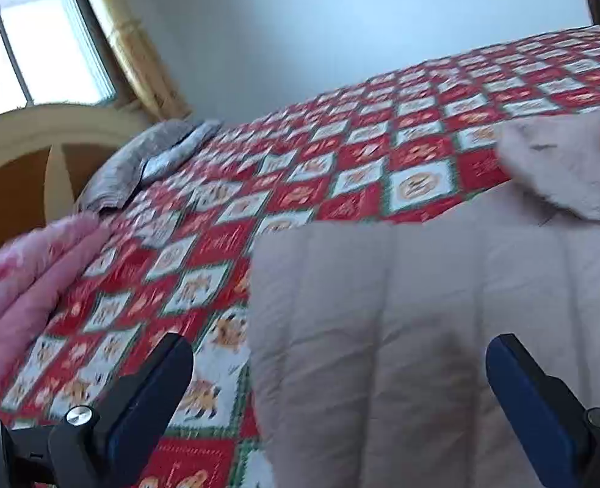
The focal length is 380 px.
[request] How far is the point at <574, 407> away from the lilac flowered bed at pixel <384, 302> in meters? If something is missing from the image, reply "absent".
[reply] absent
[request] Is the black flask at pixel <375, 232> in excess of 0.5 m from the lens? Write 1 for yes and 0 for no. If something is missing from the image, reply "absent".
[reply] absent
